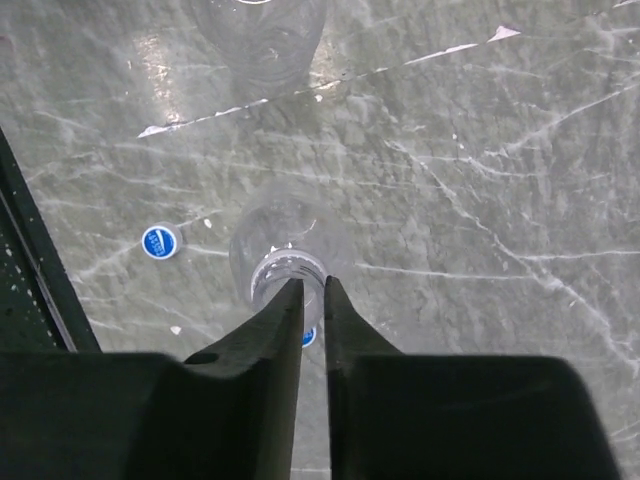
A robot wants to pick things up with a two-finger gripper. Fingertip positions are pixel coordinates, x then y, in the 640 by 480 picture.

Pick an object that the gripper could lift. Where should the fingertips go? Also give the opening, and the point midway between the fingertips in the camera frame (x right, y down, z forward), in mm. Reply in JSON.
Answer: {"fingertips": [[144, 215], [182, 262]], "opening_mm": 50, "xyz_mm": [-141, 2, 338]}

